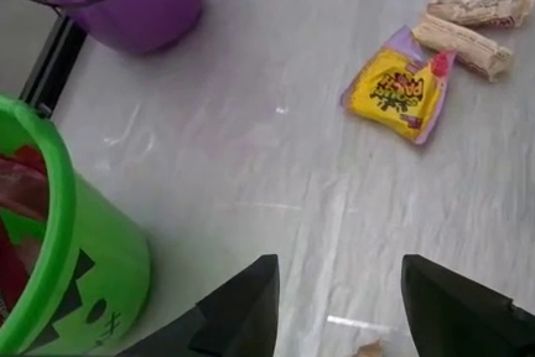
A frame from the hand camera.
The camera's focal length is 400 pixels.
### Nudging the yellow square packet at (394,94) so it sits further from the image's vertical centre line means moving it which way, left or right?
Right

### In a left-right mirrored copy of this photo, which side shows the green bucket at (74,311), right or left?
Right

